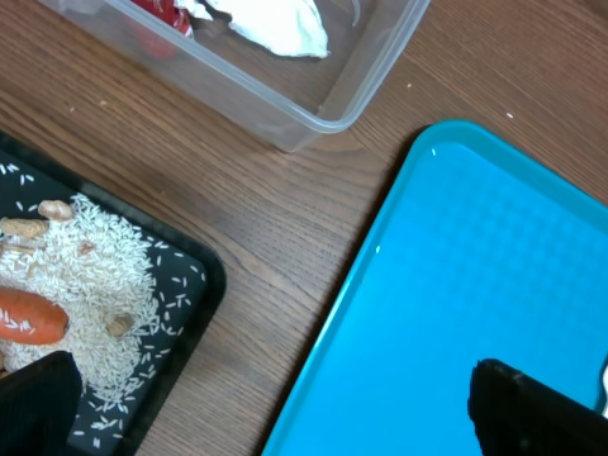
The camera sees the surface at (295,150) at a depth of 32 cm.
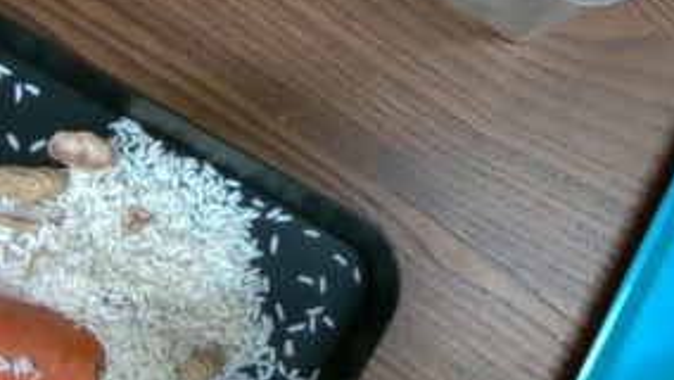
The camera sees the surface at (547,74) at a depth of 31 cm.
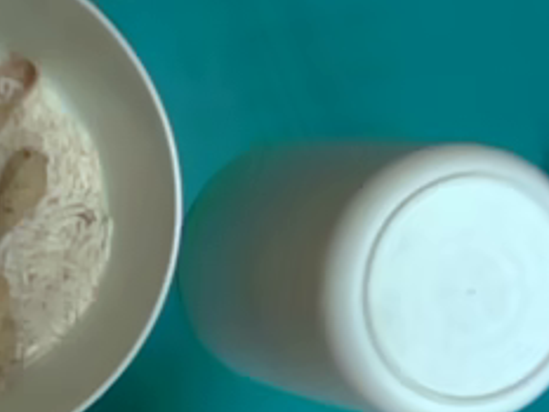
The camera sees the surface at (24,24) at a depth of 19 cm.
